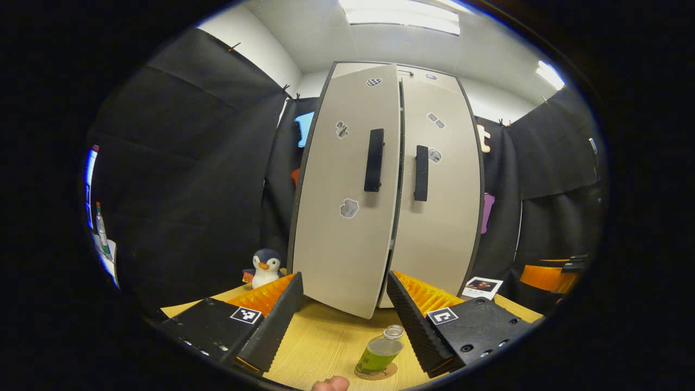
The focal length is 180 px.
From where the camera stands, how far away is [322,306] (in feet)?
1.613

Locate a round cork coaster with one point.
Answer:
(389,371)

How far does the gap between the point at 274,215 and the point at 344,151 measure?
34.95 inches

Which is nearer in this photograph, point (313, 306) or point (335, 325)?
point (335, 325)

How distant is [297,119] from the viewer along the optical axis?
1.182m

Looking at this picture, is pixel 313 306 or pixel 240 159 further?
pixel 240 159

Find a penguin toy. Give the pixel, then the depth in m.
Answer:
[266,266], 0.538 m

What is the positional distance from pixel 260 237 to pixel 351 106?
3.521 ft

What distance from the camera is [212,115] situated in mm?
592

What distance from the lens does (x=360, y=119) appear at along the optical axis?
404 mm

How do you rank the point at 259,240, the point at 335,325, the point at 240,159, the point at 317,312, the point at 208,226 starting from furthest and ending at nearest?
1. the point at 259,240
2. the point at 240,159
3. the point at 208,226
4. the point at 317,312
5. the point at 335,325

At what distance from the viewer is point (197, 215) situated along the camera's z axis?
0.620m

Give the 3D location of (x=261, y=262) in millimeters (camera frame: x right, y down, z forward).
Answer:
(-306, 263, 535)

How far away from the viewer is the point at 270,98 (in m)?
1.019

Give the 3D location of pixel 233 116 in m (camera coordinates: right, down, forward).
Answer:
(-0.660, -0.540, 0.747)

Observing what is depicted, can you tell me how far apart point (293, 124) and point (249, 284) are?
1249 millimetres

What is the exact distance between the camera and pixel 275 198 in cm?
111.2

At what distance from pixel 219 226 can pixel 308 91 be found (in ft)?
7.431

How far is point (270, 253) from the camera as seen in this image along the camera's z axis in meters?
0.569
